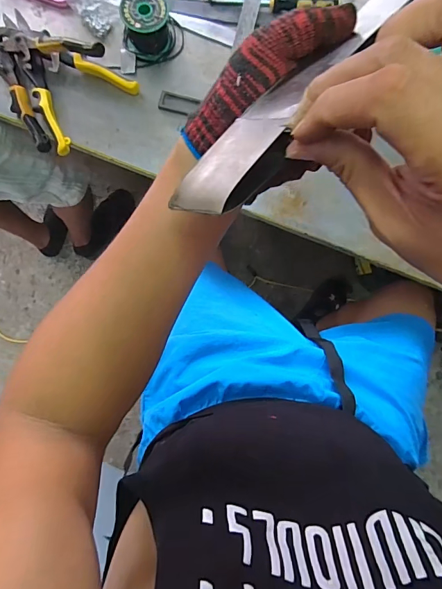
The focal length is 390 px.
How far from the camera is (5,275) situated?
4.350ft

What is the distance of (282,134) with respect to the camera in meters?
0.182

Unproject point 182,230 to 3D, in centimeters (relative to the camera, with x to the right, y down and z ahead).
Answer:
(-2.6, -4.5, 26.9)

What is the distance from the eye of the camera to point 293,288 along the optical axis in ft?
4.433

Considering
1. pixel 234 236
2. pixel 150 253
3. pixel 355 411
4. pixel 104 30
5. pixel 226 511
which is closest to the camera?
pixel 150 253

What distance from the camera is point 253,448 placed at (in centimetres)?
37.0

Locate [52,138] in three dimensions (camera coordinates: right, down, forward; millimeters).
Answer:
(-256, -238, 587)

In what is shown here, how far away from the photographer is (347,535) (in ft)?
0.946

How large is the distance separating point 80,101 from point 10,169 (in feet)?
0.754

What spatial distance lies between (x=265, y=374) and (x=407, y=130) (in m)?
0.369

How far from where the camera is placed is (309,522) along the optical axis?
300 millimetres

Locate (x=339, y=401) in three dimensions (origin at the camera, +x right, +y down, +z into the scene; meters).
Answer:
(0.140, 0.124, 0.464)

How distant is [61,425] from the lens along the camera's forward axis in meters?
0.269

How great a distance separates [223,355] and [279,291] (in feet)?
2.868

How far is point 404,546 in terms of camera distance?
259 millimetres

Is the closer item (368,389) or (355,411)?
(355,411)

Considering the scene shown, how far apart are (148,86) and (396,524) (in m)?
0.635

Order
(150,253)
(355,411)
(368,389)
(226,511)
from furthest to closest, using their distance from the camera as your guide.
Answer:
(368,389) > (355,411) > (226,511) > (150,253)

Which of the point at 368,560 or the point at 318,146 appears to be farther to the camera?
the point at 368,560

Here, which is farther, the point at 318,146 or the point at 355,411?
the point at 355,411

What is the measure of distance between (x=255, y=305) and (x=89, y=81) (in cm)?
44.0

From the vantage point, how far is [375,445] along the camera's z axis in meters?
0.417

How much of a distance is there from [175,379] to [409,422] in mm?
313
